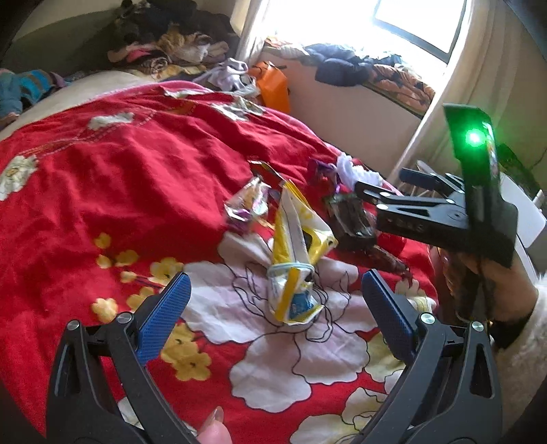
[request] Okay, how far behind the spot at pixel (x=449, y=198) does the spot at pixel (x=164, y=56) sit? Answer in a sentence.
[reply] Compared with the spot at pixel (x=449, y=198), the spot at pixel (x=164, y=56) is farther from the lens by 89.4 centimeters.
